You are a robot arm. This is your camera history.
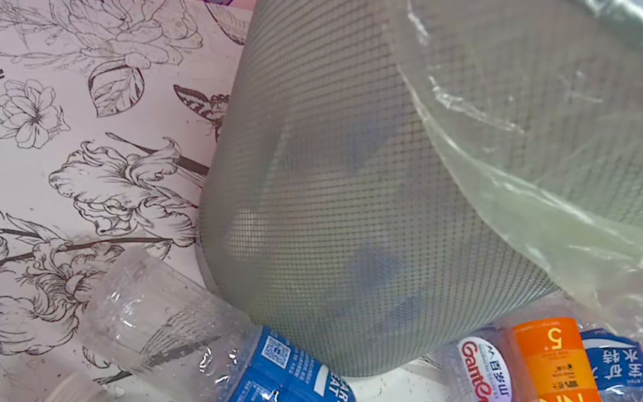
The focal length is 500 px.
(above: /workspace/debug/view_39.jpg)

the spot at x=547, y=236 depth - 8 inches
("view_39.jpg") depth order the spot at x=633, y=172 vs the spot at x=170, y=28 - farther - The spot at x=170, y=28
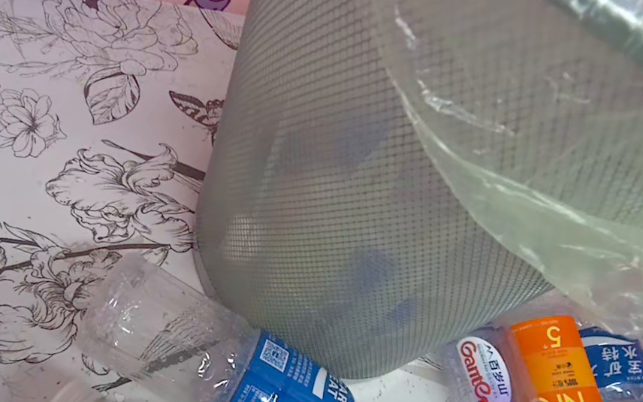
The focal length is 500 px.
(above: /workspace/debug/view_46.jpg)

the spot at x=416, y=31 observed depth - 7 inches
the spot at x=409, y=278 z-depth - 10 inches
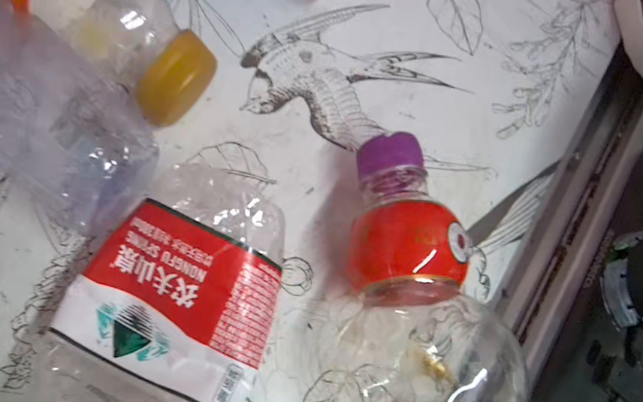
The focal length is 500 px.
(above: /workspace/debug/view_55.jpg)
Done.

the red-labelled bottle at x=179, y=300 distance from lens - 7 inches
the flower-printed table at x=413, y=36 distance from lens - 14 inches
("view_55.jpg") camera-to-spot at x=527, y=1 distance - 16 inches
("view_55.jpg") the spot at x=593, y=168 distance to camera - 14 inches
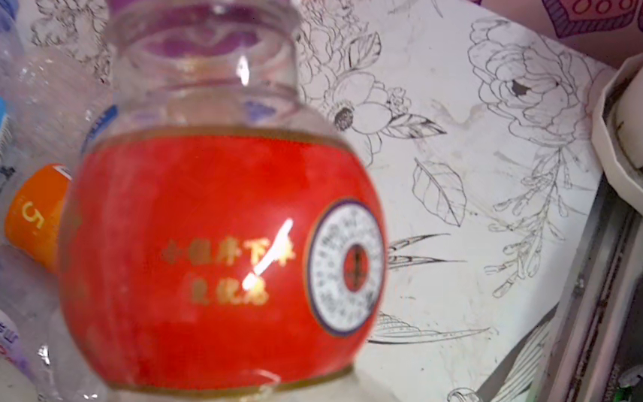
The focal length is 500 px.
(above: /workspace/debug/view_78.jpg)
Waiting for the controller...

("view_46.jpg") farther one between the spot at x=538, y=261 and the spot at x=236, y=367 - The spot at x=236, y=367
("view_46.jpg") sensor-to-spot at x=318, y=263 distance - 10 inches
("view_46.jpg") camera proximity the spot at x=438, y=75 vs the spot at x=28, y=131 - The spot at x=438, y=75
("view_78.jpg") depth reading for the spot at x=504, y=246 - 16 inches
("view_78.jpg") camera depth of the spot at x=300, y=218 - 3 inches
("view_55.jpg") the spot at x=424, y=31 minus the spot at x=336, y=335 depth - 4 inches
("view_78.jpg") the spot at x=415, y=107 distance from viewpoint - 18 inches
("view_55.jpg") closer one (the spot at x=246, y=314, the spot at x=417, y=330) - The spot at x=246, y=314
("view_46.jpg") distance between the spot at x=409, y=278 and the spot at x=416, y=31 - 5 inches
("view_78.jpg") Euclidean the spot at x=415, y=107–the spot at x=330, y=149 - 15 inches
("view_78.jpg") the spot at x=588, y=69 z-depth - 20 inches
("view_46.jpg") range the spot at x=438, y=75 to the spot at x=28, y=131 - 13 inches
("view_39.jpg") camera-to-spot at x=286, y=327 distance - 12 inches
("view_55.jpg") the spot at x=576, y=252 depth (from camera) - 13 inches
